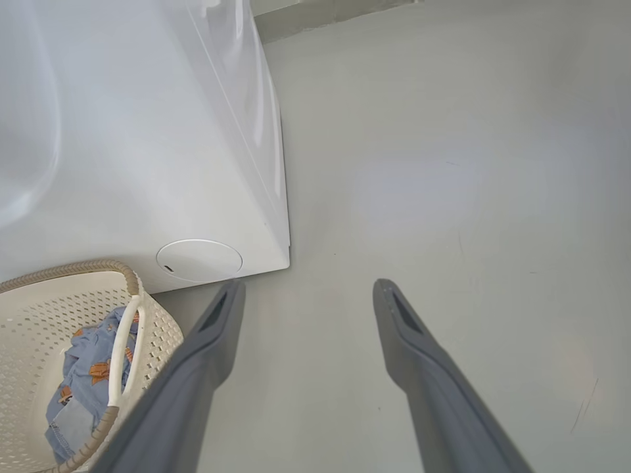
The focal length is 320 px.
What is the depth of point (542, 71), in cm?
56.4
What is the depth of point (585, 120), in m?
0.481
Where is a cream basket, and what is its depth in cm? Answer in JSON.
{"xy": [8, 315], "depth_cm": 41.9}
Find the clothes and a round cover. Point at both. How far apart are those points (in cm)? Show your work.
Clothes: at (89, 367), depth: about 40.9 cm
Round cover: at (199, 261), depth: about 41.7 cm
Gap in the image plane: about 19.9 cm
Depth gap = 41.7 - 40.9 = 0.8 cm
Distance = sqrt(gap in the image plane^2 + depth gap^2) = sqrt(19.9^2 + 0.8^2) = 19.9 cm
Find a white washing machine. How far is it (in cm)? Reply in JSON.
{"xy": [108, 131], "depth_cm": 25.1}
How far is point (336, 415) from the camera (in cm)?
34.5
